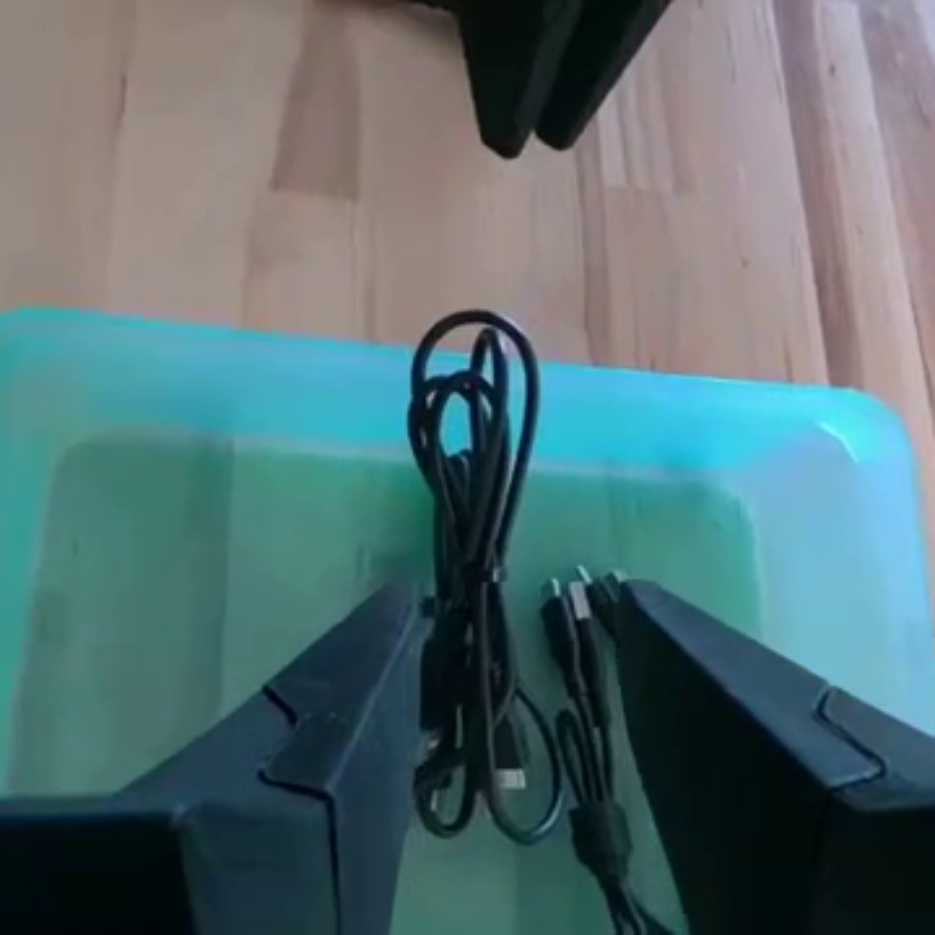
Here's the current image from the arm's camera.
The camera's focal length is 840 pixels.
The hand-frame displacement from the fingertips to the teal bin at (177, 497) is 9 cm left, 4 cm down and 14 cm forward.
